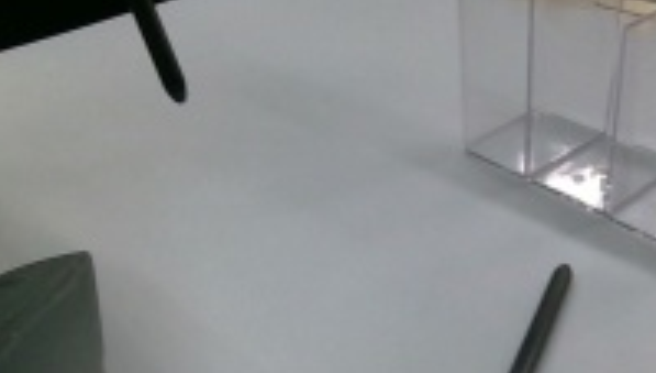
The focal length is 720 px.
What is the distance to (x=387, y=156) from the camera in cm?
34.5

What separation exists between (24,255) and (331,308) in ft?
0.467

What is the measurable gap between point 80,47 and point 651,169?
41.8cm

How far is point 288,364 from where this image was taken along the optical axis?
237mm

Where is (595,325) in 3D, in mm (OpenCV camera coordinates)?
(89, 46, 232)

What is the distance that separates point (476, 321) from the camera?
0.242 metres

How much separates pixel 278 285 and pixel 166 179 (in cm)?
10.8

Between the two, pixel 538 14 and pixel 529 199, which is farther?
pixel 529 199

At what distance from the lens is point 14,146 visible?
40.5 cm

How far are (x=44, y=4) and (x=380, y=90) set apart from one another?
651 millimetres

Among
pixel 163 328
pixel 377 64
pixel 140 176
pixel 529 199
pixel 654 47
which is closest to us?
pixel 654 47

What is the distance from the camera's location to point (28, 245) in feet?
1.049

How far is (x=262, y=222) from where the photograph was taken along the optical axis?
1.020ft

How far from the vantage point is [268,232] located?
0.996 ft

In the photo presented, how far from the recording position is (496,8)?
0.284 metres

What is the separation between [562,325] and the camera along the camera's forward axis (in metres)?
0.234

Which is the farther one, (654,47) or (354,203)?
(354,203)

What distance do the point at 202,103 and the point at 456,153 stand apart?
0.524 ft

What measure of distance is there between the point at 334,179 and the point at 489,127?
7.4cm

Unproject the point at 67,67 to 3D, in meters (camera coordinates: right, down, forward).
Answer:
(-0.175, -0.080, 0.503)

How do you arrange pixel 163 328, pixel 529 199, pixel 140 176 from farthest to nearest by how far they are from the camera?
1. pixel 140 176
2. pixel 529 199
3. pixel 163 328

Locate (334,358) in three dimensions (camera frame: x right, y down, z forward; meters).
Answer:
(0.002, 0.057, 0.236)

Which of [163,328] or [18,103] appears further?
[18,103]
